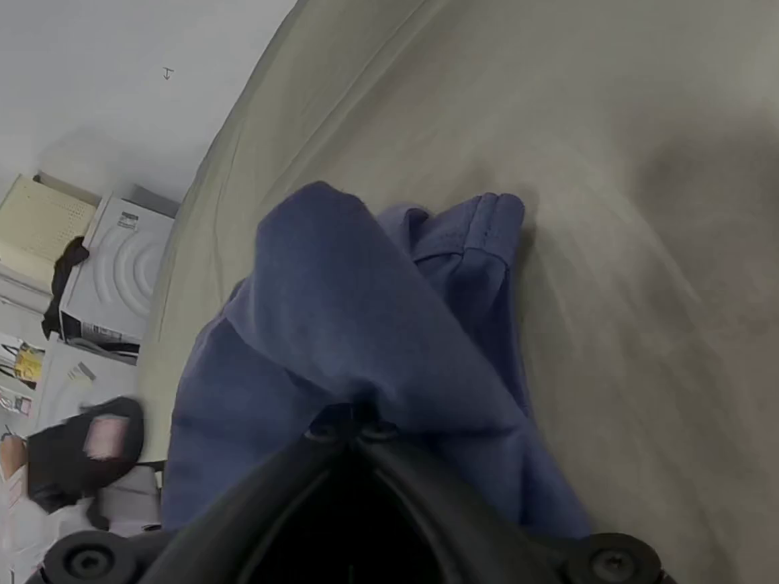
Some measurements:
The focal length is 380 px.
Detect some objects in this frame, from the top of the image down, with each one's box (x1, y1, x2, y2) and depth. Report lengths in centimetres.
1. white washing machine: [61, 197, 173, 346]; 119.9 cm
2. black cloth: [42, 236, 90, 340]; 117.3 cm
3. white washing machine: [28, 334, 168, 536]; 98.6 cm

